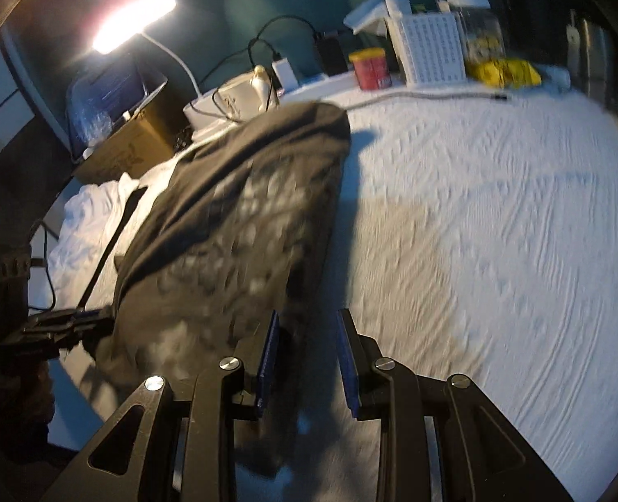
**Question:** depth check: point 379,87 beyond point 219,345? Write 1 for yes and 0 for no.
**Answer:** 1

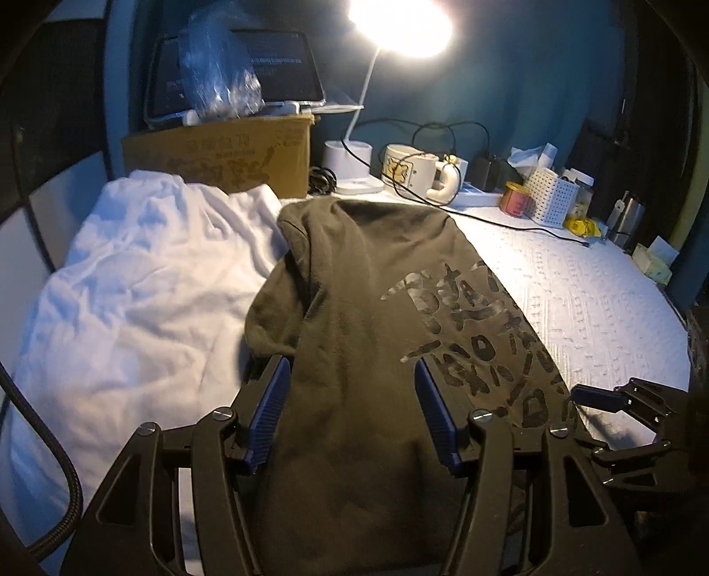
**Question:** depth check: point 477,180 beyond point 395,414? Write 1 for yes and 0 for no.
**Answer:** 1

